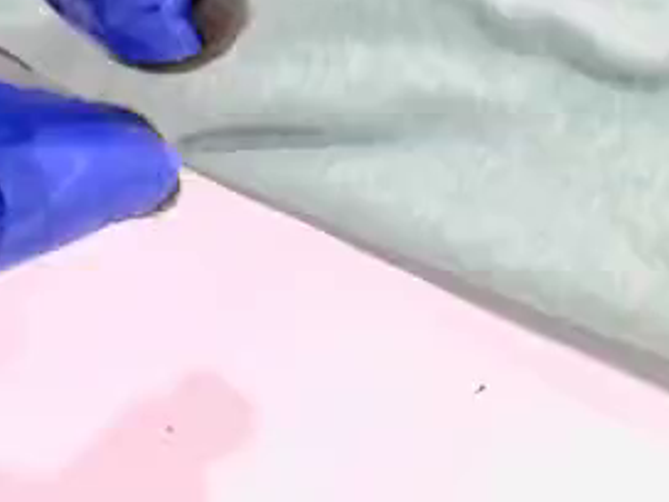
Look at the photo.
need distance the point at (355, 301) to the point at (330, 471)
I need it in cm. Approximately 3.2cm
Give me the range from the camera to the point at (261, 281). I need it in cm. Approximately 19.5cm
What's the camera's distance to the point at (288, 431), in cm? Approximately 18.3cm
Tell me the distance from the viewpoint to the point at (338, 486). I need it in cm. Approximately 17.7cm
